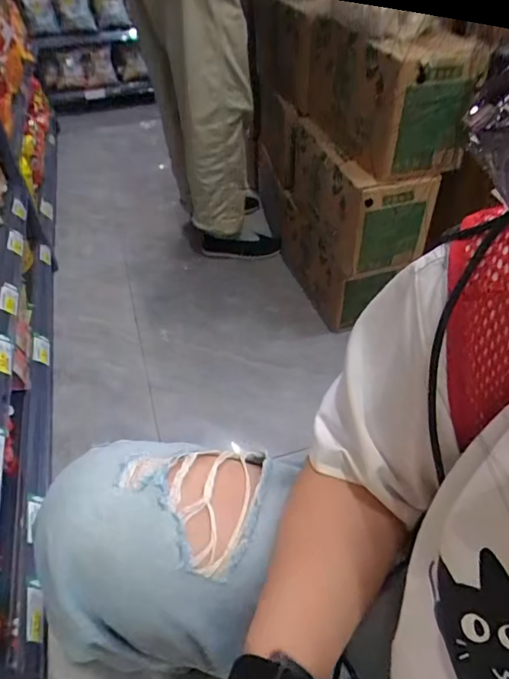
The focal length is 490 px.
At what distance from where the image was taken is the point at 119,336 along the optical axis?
1.498 metres

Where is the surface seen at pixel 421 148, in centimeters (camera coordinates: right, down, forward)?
(33.3, -38.0, 96.4)

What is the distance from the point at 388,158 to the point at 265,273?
775mm

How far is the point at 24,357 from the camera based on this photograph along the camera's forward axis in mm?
1142

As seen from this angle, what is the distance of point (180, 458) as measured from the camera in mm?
440

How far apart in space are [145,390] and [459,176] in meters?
0.903

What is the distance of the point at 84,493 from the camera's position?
406 millimetres

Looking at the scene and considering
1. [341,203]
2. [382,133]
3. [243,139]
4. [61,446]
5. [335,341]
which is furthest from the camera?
[243,139]

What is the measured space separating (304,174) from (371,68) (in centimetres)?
39.4

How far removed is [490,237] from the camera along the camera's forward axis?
0.279 metres

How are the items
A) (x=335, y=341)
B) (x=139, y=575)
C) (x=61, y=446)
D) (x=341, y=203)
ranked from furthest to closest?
(x=335, y=341) > (x=61, y=446) > (x=341, y=203) > (x=139, y=575)

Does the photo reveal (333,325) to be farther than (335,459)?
Yes

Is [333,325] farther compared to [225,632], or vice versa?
[333,325]

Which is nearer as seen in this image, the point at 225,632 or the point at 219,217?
the point at 225,632

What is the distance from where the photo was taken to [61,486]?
41.5 cm

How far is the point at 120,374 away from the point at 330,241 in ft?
2.098

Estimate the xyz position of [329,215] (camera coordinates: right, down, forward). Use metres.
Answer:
(0.182, -0.300, 1.174)

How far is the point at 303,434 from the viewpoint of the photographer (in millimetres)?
1124

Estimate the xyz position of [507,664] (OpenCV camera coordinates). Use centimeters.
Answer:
(13.3, 17.1, 25.8)

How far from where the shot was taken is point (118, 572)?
1.300 feet

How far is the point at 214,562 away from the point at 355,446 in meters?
0.150

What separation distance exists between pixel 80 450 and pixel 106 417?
0.099 metres

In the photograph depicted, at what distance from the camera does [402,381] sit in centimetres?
33.9
